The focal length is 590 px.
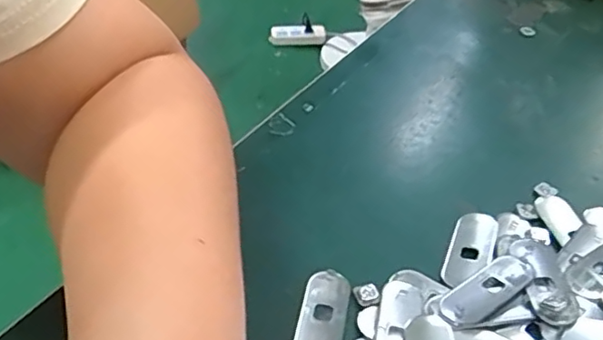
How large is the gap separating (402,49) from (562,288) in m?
0.216

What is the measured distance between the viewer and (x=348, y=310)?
0.248m

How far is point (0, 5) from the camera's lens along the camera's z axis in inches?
8.15

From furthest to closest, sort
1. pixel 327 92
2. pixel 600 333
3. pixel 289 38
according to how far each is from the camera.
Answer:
pixel 289 38 > pixel 327 92 > pixel 600 333

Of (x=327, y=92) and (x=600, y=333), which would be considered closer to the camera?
(x=600, y=333)

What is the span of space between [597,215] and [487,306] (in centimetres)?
9.2

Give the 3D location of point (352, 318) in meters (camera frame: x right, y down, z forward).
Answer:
(0.021, 0.062, 0.246)

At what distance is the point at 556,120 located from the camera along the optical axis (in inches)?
13.99

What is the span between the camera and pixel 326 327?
0.800 ft

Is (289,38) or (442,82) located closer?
(442,82)

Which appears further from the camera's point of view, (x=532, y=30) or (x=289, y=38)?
(x=289, y=38)

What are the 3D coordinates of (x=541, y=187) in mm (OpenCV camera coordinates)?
(126, 9, 310)

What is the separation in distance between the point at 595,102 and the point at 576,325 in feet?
0.614

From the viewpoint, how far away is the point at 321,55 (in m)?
1.655

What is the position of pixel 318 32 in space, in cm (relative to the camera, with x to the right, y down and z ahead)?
(4.7, -38.4, 166.3)

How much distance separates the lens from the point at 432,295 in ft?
0.832

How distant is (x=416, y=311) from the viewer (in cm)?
24.8

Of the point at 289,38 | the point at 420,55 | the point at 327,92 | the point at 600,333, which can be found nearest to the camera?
the point at 600,333

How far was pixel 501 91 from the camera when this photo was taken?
0.381 m

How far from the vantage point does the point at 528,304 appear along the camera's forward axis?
0.248 m

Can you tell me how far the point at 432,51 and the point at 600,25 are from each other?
14.1cm

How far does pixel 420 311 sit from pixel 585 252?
88mm

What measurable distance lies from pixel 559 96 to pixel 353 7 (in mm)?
1602
